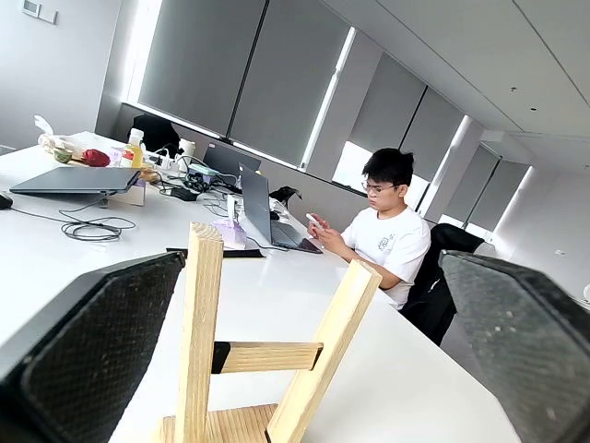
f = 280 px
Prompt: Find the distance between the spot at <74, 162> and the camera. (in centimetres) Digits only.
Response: 97.5

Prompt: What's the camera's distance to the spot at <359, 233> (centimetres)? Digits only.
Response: 139.6

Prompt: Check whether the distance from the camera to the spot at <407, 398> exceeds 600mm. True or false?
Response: false

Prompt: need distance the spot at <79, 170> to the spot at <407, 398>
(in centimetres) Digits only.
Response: 103.6

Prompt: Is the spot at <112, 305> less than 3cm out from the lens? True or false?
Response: false

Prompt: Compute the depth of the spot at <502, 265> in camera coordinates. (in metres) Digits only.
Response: 0.070

